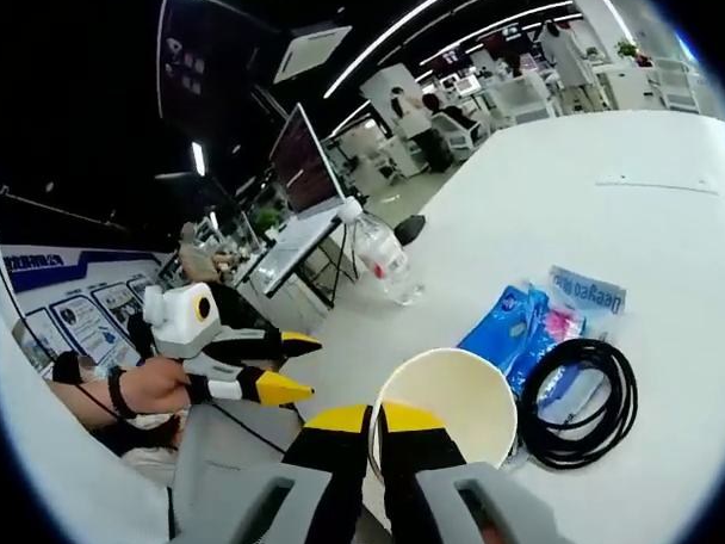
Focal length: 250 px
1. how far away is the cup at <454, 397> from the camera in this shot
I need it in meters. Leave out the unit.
0.106
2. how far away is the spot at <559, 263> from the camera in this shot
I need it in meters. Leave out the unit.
0.248
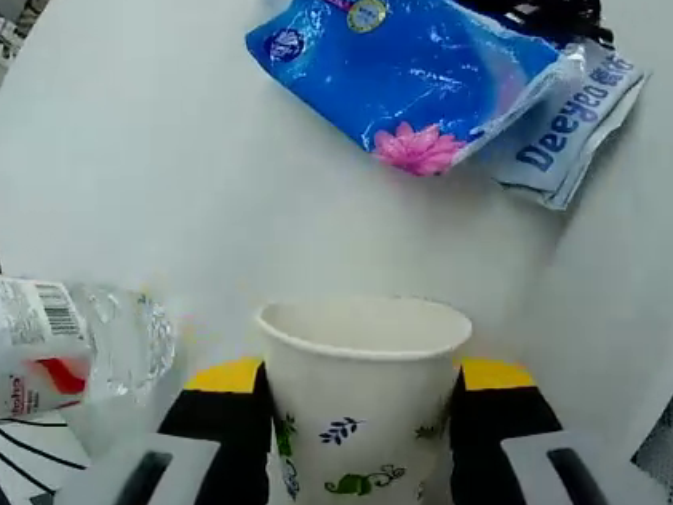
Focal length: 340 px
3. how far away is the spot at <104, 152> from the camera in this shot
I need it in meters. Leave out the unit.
0.209
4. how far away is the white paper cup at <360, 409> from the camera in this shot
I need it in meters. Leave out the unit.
0.078
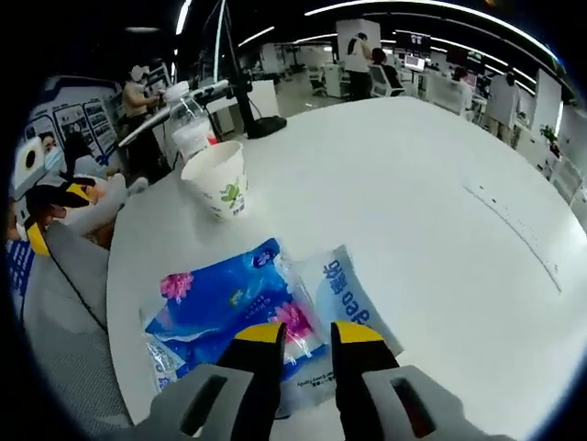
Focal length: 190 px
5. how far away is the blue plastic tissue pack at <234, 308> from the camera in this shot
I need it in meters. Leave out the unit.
0.126
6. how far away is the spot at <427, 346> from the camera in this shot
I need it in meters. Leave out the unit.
0.116
